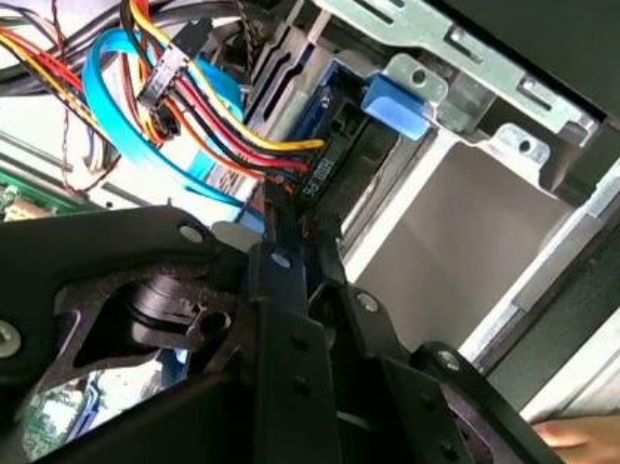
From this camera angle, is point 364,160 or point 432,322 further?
point 432,322

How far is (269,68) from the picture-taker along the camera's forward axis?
0.230 meters

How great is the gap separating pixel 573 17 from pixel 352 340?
89 mm

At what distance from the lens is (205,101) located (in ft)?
0.498

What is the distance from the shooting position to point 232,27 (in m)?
0.263

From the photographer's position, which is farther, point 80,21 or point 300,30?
point 80,21

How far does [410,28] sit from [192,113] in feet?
0.187

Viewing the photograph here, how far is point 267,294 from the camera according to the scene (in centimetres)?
10.7

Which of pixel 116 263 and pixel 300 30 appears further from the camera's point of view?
pixel 300 30

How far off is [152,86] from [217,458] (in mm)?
101

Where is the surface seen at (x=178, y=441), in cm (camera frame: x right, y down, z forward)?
(-1.7, 2.7, 7.3)

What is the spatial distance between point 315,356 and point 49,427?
328 mm

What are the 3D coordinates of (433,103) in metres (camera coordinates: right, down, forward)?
(0.031, -0.033, 0.156)

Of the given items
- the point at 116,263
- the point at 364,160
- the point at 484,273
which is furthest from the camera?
the point at 484,273

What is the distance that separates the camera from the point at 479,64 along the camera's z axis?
0.144m

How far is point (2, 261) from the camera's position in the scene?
0.251ft

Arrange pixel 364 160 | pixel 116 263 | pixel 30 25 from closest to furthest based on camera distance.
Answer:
pixel 116 263, pixel 364 160, pixel 30 25

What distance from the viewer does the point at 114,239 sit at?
95 mm

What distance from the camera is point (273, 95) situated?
20.3cm

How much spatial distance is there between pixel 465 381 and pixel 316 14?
0.141 meters

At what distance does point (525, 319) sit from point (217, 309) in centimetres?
10.2

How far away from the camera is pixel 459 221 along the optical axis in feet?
0.830

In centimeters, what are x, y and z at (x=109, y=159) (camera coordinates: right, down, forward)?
(-10.1, -3.7, 28.8)
